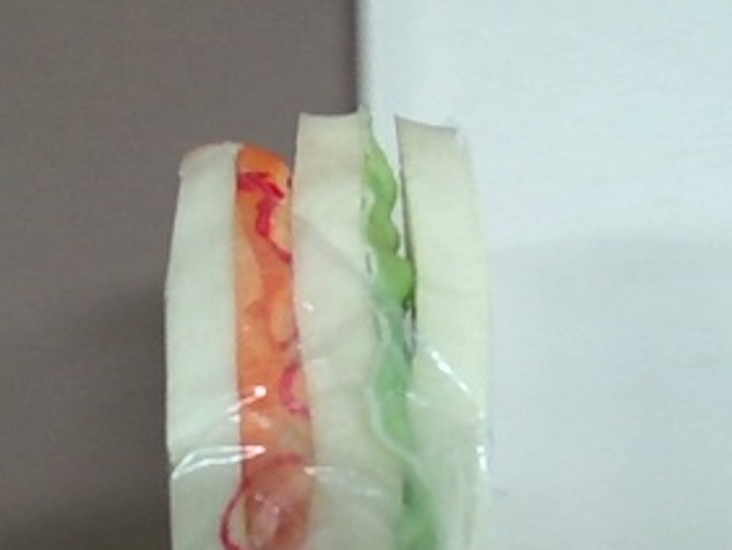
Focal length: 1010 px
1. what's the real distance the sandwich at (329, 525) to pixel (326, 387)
It's about 2.0 cm.
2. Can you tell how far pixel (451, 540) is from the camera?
It's roughly 12.9 cm from the lens.
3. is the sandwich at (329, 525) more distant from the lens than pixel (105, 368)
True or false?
False.
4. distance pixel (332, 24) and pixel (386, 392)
Approximately 17.7 cm.
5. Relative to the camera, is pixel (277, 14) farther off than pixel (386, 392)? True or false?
True.
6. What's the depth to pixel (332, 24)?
Roughly 29.3 cm from the viewpoint.
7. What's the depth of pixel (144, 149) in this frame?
Its depth is about 29.2 cm.
